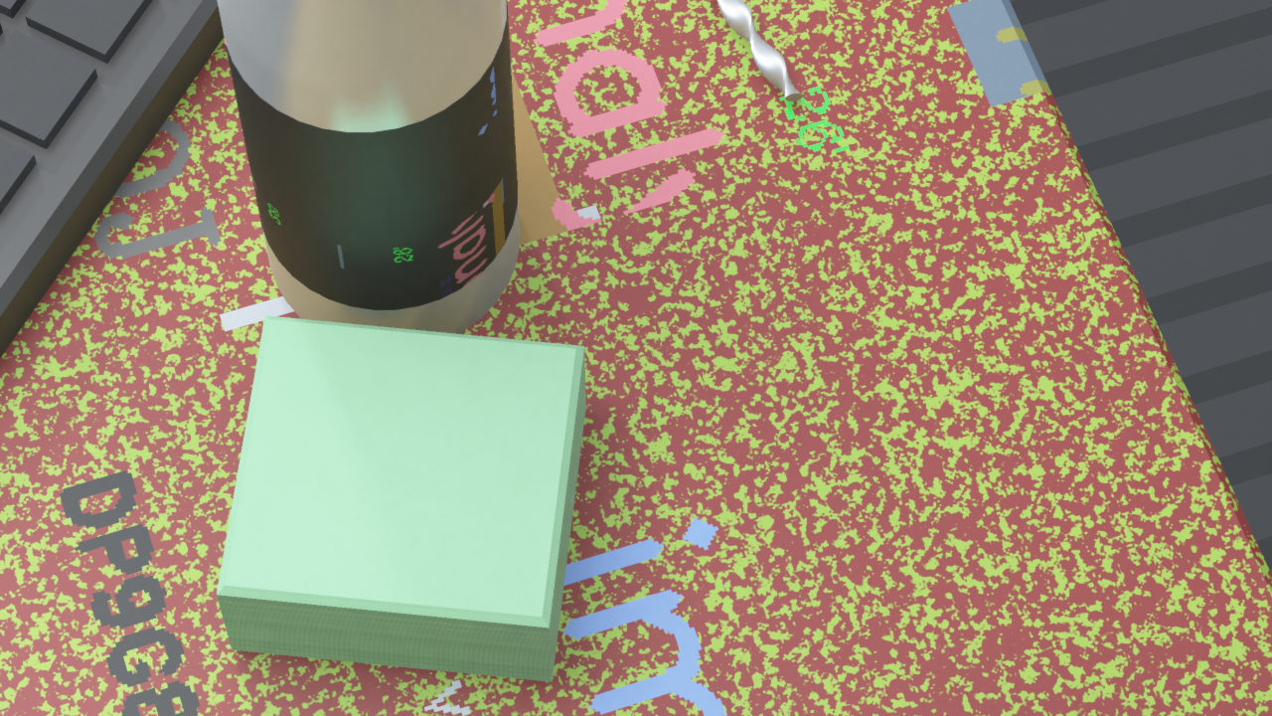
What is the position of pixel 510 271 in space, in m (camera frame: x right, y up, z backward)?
(-0.021, 0.014, -0.561)

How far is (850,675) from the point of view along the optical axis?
0.53 meters

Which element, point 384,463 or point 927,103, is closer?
point 384,463

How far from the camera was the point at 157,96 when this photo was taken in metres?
0.57

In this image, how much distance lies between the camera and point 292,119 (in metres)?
0.49

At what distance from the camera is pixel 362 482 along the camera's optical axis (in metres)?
0.52

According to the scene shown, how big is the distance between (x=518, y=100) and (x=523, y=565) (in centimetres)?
10.1

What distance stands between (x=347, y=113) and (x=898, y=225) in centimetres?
11.9

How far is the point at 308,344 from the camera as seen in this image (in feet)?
1.74

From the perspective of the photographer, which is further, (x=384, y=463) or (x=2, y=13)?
(x=2, y=13)

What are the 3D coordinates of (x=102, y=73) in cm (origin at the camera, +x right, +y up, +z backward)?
(-9.0, 4.8, -56.5)

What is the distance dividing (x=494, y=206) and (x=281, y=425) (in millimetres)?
49

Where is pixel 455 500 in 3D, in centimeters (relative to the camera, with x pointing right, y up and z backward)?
(-2.8, -2.2, -51.7)

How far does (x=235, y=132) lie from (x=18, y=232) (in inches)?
1.77

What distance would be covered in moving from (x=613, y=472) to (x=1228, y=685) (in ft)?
0.34

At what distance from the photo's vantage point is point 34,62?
1.844ft

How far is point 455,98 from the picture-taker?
0.49 meters

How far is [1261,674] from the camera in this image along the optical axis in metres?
0.53

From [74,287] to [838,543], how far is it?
13.6 centimetres

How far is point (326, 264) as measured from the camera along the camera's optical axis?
1.748 feet

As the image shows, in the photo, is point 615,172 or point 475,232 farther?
point 615,172
